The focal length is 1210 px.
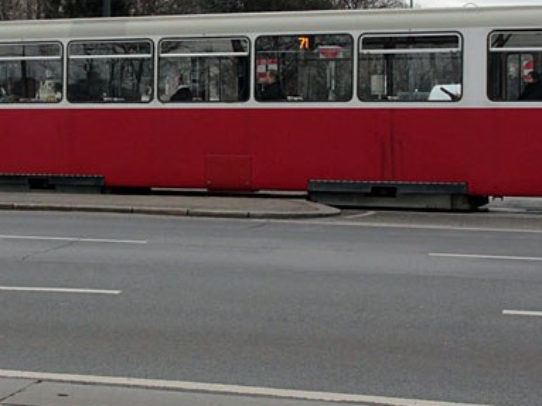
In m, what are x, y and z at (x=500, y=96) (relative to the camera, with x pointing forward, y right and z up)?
(18.99, 3.56, 1.66)

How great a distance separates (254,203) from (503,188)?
394 centimetres

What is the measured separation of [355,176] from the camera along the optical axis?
19817mm

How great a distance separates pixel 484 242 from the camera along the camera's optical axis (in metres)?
15.0

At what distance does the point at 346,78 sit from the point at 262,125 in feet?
5.36

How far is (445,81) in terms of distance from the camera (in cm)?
1922

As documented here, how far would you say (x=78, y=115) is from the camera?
838 inches

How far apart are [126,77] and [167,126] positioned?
1.15m

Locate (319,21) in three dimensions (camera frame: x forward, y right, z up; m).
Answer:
(19.69, 0.79, 2.96)

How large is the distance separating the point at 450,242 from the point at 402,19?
5.47 m

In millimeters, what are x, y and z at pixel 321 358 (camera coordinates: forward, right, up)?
(8173, 337, -1039)

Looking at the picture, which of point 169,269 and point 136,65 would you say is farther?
point 136,65

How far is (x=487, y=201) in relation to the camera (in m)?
21.2

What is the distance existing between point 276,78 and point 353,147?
69.2 inches

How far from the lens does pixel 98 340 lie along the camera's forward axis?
28.4 feet

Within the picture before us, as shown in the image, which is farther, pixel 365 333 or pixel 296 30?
pixel 296 30

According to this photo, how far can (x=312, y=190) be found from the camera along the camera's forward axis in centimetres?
2013

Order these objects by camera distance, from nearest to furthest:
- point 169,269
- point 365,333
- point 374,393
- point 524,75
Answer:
point 374,393, point 365,333, point 169,269, point 524,75

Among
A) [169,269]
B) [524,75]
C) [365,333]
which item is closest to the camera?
[365,333]

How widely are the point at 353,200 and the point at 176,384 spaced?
42.9 ft

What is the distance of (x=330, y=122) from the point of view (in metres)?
19.8

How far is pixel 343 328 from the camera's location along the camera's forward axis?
917 cm
